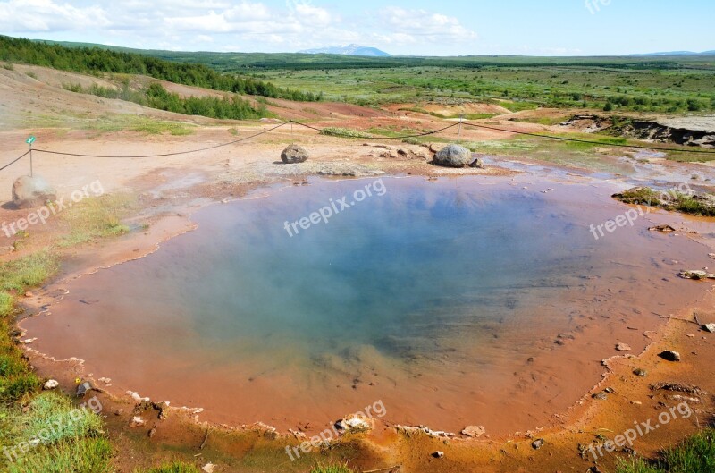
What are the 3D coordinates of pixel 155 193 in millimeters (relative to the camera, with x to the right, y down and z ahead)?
(-6173, -1314, 13820)

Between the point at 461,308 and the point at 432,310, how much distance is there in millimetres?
550

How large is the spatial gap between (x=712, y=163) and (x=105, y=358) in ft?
84.4

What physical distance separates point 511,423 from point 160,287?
21.4ft

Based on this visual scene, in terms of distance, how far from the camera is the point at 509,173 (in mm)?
18844

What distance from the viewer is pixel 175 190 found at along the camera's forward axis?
14.2m

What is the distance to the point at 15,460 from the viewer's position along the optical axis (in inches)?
178

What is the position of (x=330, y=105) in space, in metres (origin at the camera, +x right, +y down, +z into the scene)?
(-2.45, -11.73, 40.56)

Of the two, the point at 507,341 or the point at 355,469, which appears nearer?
the point at 355,469

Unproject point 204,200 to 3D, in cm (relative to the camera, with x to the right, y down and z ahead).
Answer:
(-460, -107, 1354)

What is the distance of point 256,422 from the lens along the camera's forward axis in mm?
5398

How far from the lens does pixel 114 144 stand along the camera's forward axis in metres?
19.9

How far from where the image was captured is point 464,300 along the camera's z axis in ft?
27.4

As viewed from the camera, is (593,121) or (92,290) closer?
(92,290)

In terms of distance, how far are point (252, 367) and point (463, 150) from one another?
15.6m

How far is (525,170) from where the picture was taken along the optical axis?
1983 cm

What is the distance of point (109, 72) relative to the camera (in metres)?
38.3

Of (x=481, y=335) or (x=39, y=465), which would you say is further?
(x=481, y=335)

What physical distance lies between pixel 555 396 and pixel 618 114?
119 feet

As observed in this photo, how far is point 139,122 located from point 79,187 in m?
12.4

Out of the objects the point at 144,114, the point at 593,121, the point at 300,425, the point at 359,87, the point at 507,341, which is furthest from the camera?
the point at 359,87

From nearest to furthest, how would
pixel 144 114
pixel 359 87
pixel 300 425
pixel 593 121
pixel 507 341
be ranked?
pixel 300 425 < pixel 507 341 < pixel 144 114 < pixel 593 121 < pixel 359 87

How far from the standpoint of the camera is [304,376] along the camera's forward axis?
6.17 metres
